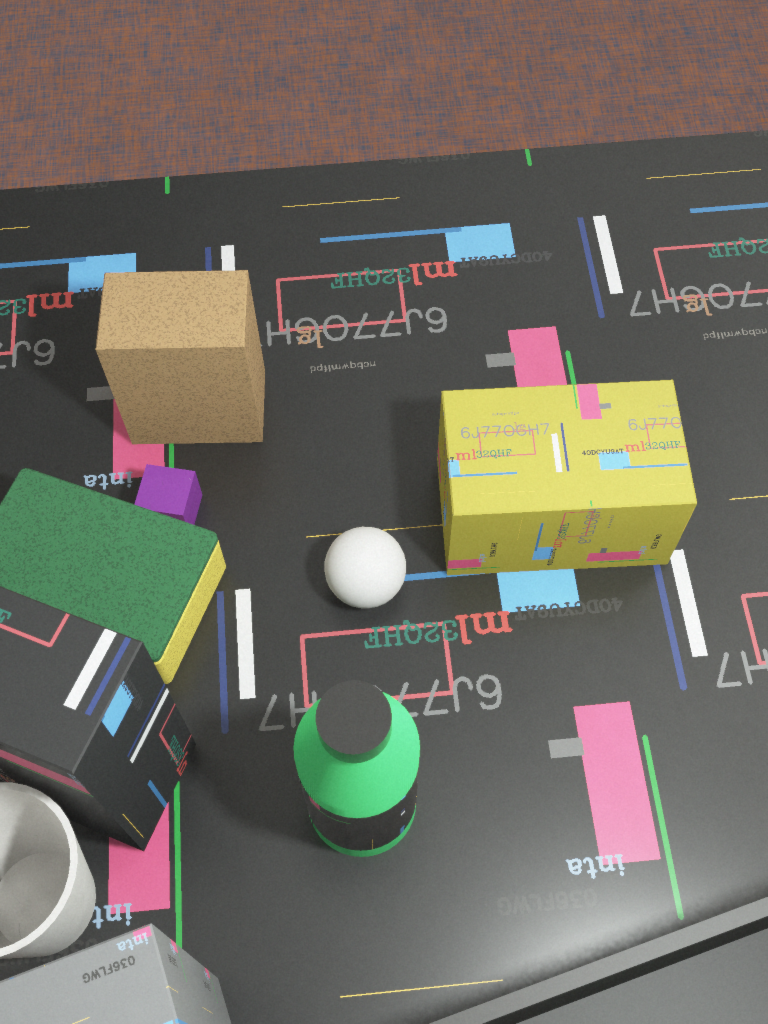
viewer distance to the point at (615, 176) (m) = 0.773
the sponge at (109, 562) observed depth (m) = 0.606
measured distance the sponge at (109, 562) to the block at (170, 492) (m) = 0.055
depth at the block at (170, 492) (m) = 0.638
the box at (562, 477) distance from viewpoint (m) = 0.588
